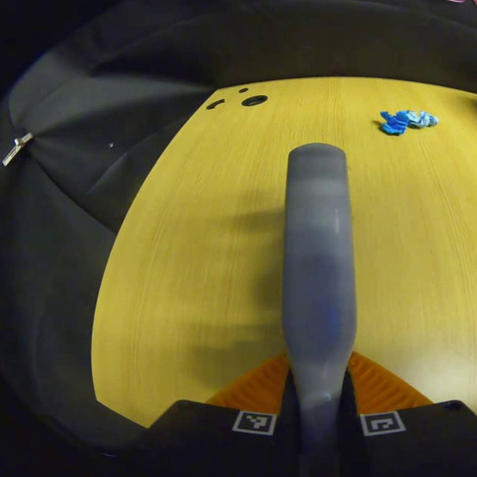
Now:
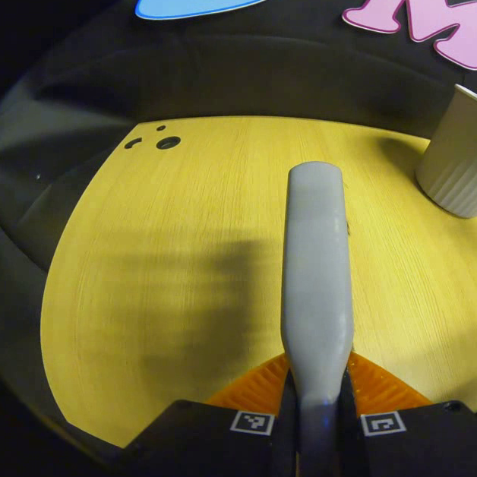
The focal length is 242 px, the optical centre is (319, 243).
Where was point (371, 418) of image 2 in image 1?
on the gripper
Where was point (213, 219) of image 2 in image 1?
hidden
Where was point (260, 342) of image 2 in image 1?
hidden
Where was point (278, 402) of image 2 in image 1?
on the gripper
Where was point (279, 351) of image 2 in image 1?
hidden
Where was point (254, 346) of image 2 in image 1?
hidden
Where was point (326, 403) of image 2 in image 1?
on the gripper
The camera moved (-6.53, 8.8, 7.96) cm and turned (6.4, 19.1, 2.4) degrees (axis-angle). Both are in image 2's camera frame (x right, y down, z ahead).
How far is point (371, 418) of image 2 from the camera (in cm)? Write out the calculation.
Match in image 1: it moves with the camera, so can't triangulate
Depth by eye: about 6.5 cm
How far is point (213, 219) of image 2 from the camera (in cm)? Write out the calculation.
Match in image 1: hidden, so can't triangulate
Depth by eye: about 29.9 cm
